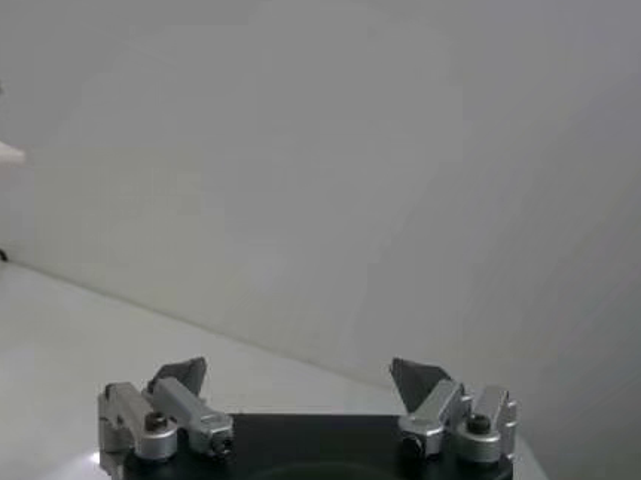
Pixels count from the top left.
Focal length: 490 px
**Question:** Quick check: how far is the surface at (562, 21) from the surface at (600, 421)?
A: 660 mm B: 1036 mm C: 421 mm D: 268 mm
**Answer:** C: 421 mm

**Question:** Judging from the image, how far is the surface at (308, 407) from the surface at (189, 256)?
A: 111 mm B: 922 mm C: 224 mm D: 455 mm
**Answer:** C: 224 mm

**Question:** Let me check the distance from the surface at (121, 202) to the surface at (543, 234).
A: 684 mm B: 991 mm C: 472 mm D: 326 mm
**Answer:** C: 472 mm

